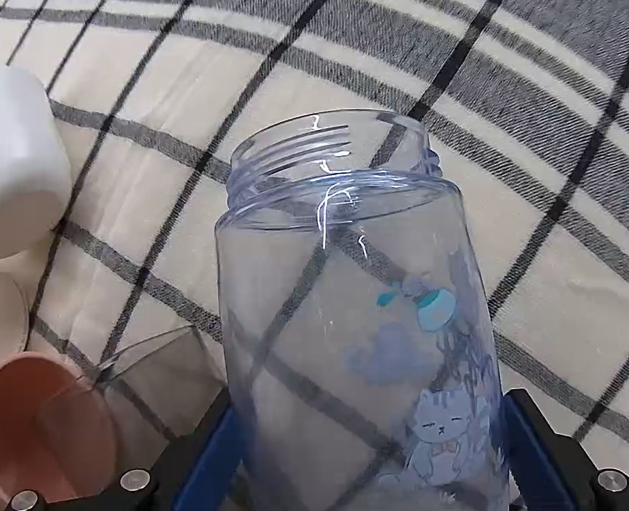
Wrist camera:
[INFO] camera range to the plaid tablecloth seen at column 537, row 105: 0.134 m.
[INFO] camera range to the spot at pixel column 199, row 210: 0.161 m.
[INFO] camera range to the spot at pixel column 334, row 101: 0.150 m.
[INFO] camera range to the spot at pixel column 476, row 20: 0.138 m.
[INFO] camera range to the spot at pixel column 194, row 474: 0.076 m.
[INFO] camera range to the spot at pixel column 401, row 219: 0.084 m.
